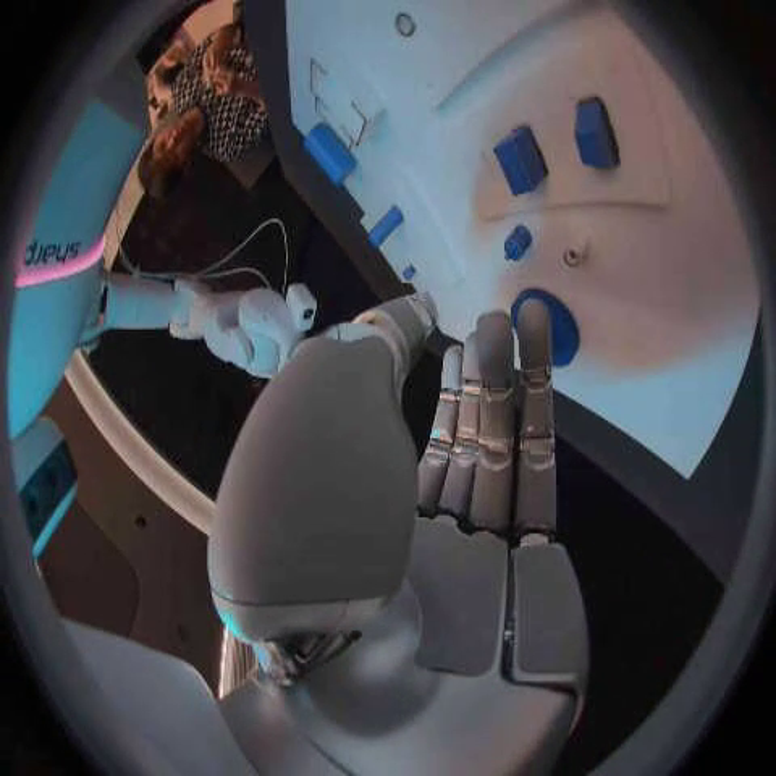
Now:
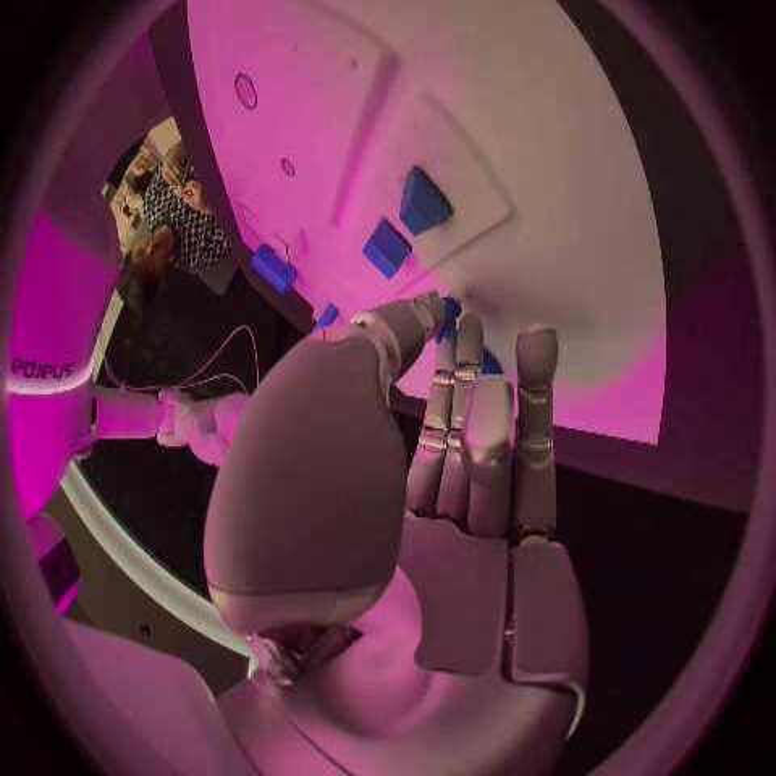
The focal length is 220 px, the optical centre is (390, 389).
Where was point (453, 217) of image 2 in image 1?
[615, 170]
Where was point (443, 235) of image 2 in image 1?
[591, 181]
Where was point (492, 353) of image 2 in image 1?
[576, 322]
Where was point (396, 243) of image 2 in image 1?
[535, 160]
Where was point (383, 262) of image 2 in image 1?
[521, 173]
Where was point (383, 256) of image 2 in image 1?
[524, 166]
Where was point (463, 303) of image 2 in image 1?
[571, 258]
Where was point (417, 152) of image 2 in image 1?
[603, 86]
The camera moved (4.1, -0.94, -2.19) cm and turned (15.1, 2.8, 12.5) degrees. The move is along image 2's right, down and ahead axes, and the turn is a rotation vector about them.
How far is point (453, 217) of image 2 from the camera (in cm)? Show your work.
Match in image 1: (615, 170)
Lens distortion: too large to triangulate
Depth by eye ~ 8.5 cm
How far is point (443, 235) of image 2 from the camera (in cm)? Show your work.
Match in image 1: (591, 181)
Lens distortion: too large to triangulate
Depth by eye ~ 9.7 cm
